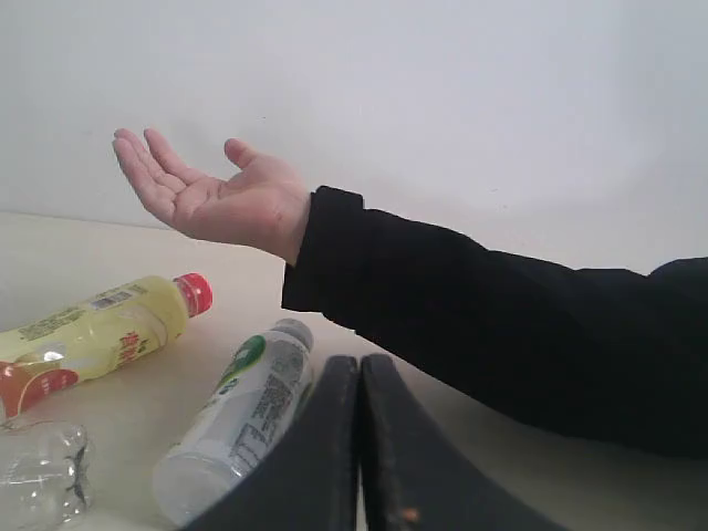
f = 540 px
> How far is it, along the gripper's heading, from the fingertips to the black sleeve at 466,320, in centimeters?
That'd be 19.2cm.
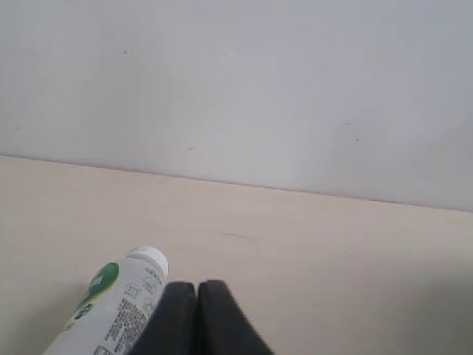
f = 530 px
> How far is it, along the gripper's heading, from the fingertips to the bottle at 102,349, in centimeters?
That'd be 16.6cm.
